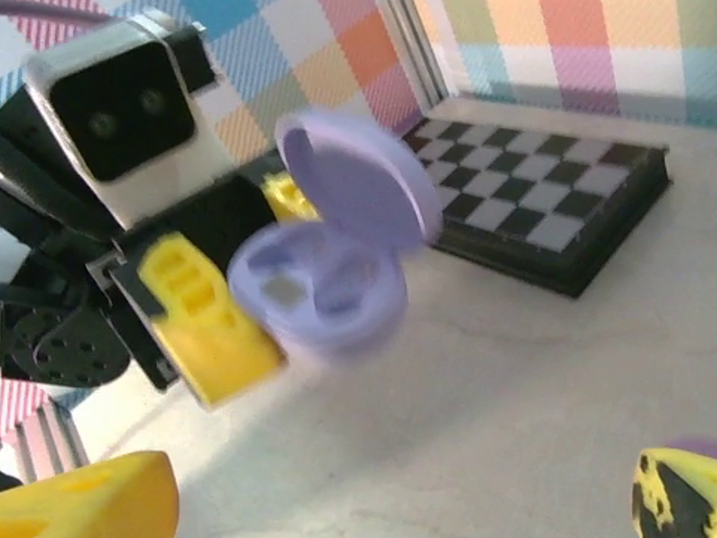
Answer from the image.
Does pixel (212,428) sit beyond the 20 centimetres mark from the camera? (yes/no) yes
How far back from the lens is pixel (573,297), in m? Roughly 0.520 metres.
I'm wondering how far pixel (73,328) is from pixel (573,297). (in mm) They're about 402 millimetres apart.
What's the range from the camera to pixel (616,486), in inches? It's 15.3 inches away.
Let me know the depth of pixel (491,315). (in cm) 55.2 centimetres, roughly.
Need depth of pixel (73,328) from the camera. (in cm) About 30.4 centimetres from the camera.
